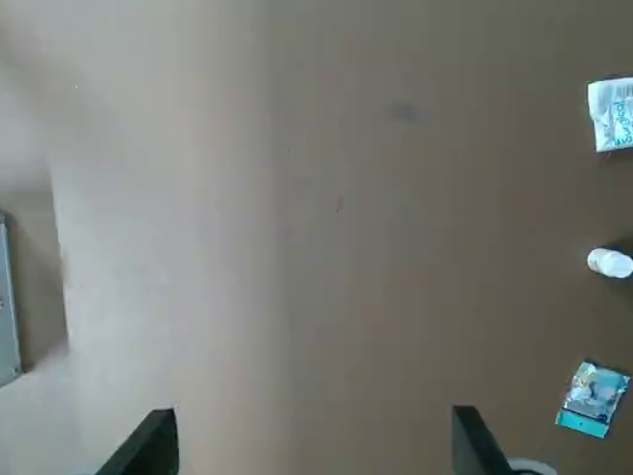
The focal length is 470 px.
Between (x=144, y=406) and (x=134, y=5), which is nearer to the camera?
(x=134, y=5)

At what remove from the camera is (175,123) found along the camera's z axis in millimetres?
644

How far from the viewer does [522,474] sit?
94 mm

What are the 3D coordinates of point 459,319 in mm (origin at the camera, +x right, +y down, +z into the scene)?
(200, 115, 639)

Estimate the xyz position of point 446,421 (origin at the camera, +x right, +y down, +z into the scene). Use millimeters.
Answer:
(187, 264, 655)

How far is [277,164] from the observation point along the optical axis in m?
0.638

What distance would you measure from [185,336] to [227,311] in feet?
0.239

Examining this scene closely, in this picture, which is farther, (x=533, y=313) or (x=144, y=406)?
(x=144, y=406)

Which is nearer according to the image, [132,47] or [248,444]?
[132,47]

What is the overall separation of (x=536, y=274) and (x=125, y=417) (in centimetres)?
62.6

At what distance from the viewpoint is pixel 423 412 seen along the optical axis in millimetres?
656

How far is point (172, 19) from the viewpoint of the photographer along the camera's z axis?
0.630m

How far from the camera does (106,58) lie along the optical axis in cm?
64.3

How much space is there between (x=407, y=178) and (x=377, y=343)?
234 millimetres

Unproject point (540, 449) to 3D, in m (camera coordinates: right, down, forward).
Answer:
(0.324, 0.306, 0.648)

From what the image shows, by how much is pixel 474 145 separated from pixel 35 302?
653 mm

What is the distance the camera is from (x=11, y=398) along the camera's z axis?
70.8 centimetres

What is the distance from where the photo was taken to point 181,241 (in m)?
0.660

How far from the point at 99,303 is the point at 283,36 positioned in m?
0.449

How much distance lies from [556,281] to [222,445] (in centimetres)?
53.2

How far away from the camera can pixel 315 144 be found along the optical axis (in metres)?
0.631
